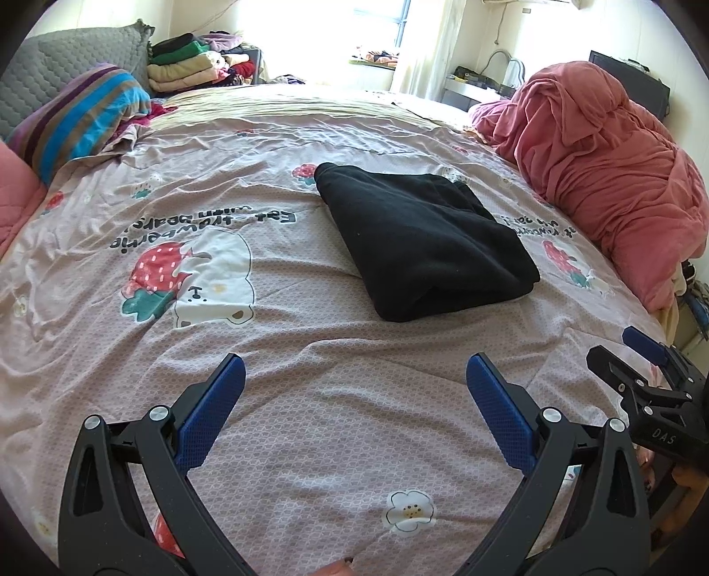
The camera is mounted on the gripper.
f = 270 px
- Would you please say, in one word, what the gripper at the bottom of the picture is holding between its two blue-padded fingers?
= Nothing
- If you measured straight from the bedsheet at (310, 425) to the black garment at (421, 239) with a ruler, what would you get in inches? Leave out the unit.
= 6.6
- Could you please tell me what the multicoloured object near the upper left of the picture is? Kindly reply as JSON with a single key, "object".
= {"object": "striped pillow"}
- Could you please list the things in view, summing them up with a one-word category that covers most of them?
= Bedding
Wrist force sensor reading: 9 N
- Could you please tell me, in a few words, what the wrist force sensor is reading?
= 9 N
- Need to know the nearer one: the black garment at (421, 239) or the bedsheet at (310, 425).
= bedsheet
